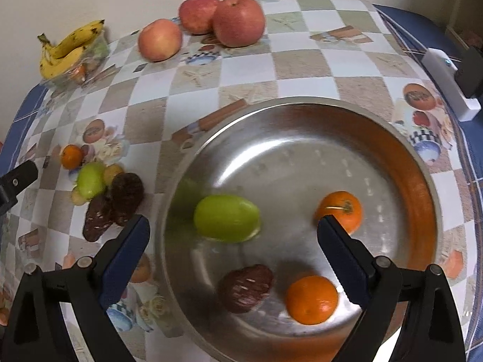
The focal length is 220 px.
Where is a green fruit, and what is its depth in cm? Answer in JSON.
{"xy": [227, 222], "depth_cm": 15.3}
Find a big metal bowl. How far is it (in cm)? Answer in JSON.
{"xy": [388, 156], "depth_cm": 15.8}
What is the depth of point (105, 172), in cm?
21.6
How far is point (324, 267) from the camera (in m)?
0.150
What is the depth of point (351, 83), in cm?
21.0
